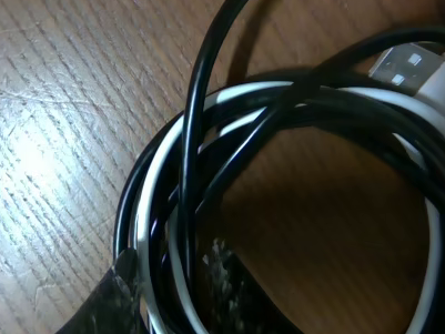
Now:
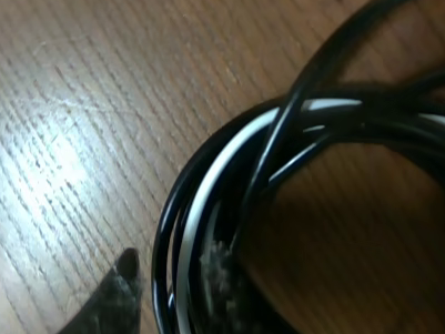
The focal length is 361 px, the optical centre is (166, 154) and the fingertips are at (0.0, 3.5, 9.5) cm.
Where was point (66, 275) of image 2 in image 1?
[32, 267]
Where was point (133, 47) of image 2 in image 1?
[85, 34]
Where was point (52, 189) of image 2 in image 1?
[13, 182]
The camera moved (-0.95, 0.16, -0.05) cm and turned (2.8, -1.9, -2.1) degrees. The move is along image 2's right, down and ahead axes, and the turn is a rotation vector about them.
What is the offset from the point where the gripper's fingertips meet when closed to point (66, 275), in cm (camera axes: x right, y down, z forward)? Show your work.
Same point in image 1: (32, 267)
Lens distortion: small
Without the rotation = (32, 267) rotated by (-2.8, 1.9, 2.1) degrees = (39, 280)
Shift in x = 39 - 66 = -27 px
Pixels from centre = 39 - 166 = -127 px
Depth = (focal length · move right - pixels from centre · move ahead) / shift = (361 · (-0.95) - (-127) · (-0.05)) / (-27) = (-342.95 - 6.35) / (-27) = -349.3 / (-27) = 12.9 cm
Right of the camera = (x - centre x) · depth / focal length = (66 - 166) · 12.9 / 361 = -3.6 cm
Down from the camera = (y - centre y) · depth / focal length = (275 - 154) · 12.9 / 361 = 4.3 cm
From the fingertips = (right, down, depth) - fingertips = (-3.6, 4.3, 12.9) - (0.0, 3.5, 9.5) = (-3.6, 0.8, 3.4) cm
Between the fingers? no
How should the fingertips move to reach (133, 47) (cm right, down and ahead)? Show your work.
Same point in image 1: (85, 34)
Lens distortion: small
Without the rotation = (85, 34) rotated by (-2.8, 1.9, 2.1) degrees = (103, 51)
Shift in x = 103 - 133 = -30 px
Pixels from centre = 103 - 166 = -63 px
Depth = (focal length · move right - pixels from centre · move ahead) / shift = (361 · (-0.95) - (-63) · (-0.05)) / (-30) = (-342.95 - 3.15) / (-30) = -346.1 / (-30) = 11.5 cm
Right of the camera = (x - centre x) · depth / focal length = (133 - 166) · 11.5 / 361 = -1.1 cm
Down from the camera = (y - centre y) · depth / focal length = (47 - 154) · 11.5 / 361 = -3.4 cm
From the fingertips = (right, down, depth) - fingertips = (-1.1, -3.4, 11.5) - (0.0, 3.5, 9.5) = (-1.1, -6.9, 2.0) cm
Between the fingers? no
